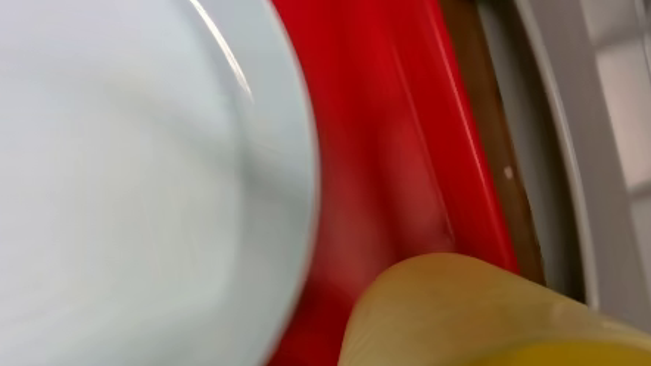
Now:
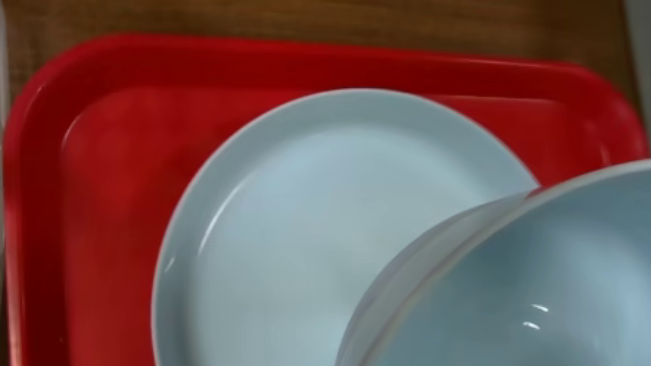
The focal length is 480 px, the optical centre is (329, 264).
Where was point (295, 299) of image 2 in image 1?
out of view
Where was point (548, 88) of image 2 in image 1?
out of view
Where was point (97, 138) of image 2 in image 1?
out of view
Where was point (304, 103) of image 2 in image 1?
out of view
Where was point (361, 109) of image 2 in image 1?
out of view
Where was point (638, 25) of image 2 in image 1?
out of view
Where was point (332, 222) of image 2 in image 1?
out of view
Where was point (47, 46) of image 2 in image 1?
out of view
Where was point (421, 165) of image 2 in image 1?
out of view
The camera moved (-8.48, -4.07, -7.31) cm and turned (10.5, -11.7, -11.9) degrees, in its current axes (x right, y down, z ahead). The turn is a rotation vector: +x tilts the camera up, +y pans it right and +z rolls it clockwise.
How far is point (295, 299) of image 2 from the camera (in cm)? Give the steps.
Same point in image 1: out of view, so can't triangulate
Estimated depth ≈ 19.6 cm
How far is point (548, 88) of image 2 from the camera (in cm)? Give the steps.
Same point in image 1: out of view, so can't triangulate
Estimated depth ≈ 25.2 cm
